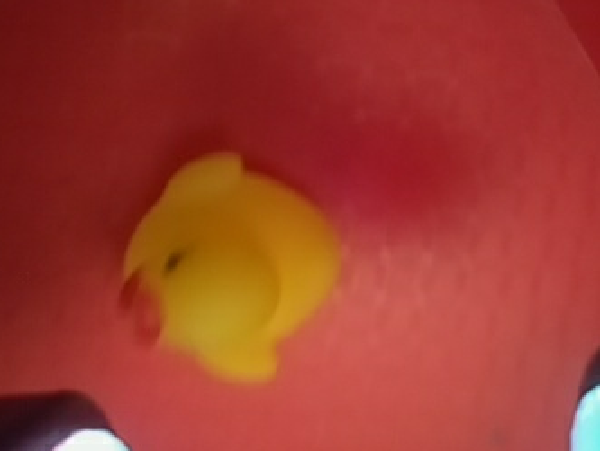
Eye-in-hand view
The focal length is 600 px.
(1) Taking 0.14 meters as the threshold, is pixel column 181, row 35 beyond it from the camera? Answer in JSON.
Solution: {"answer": false}
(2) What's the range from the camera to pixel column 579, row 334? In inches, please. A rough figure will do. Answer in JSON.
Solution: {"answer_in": 5}
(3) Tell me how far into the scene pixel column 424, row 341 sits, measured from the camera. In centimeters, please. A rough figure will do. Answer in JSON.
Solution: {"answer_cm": 13}
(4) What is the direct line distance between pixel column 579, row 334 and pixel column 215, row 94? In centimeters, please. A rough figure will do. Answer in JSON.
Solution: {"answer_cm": 9}
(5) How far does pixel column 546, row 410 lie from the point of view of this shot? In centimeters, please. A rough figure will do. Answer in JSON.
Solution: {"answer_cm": 13}
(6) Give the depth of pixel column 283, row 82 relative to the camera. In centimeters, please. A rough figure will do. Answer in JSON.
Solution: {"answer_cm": 11}
